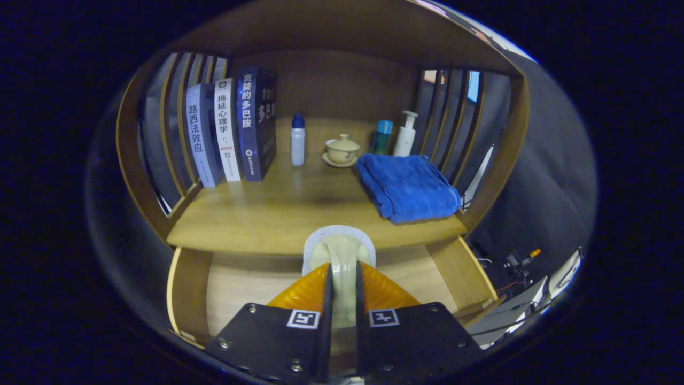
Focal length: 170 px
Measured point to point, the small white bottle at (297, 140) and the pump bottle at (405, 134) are 272 mm apart.
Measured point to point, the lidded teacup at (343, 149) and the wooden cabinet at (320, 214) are 183 mm apart.
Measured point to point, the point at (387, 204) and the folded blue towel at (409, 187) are 51 mm apart.
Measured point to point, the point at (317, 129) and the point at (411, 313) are 479 mm apart.
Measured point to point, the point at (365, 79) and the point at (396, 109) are 136 mm apart.
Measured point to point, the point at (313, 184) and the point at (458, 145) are 321 mm apart.
